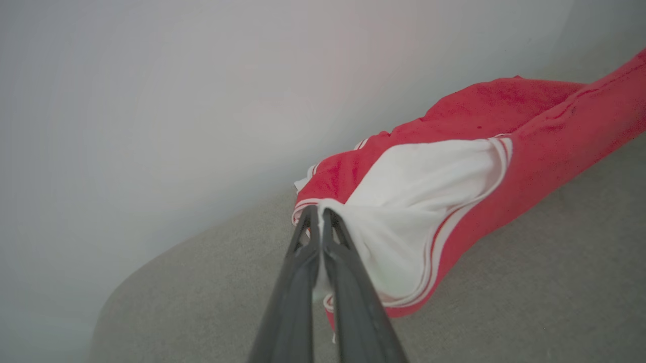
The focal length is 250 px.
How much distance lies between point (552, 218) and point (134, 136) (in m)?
0.52

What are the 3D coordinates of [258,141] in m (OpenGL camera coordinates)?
(-0.107, 0.049, -0.417)

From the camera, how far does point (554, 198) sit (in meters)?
0.24

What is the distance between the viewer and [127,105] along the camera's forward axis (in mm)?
322

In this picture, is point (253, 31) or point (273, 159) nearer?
point (253, 31)

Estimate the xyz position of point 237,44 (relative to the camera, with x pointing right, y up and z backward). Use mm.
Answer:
(-108, 163, -316)

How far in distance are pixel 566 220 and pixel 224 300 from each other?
1.211 feet

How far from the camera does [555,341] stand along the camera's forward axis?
170 millimetres

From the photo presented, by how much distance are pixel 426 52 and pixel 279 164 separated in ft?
1.02

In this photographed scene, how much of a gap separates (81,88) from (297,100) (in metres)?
0.28

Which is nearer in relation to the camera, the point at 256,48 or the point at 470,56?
the point at 256,48

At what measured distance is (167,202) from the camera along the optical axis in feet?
1.44

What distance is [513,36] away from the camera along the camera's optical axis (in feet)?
1.38

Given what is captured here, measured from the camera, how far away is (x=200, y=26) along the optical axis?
0.942ft

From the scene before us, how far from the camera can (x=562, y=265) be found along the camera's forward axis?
0.656 feet

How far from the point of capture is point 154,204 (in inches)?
16.95
